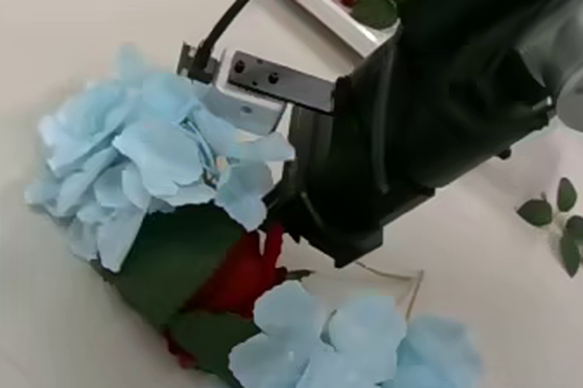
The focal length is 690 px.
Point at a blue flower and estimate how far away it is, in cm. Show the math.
Location: (103, 160)
Edge pixels: (106, 266), (192, 82)
Span in pixels = sqrt((192 - 106)^2 + (266 - 82)^2) = 203 px
Actual span ≈ 10.7 cm
Distance = focal length * actual span / span in pixels = 690 * 10.7 / 203 = 36.4 cm
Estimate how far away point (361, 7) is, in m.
0.803
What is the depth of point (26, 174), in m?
0.405
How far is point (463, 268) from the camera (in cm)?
57.9
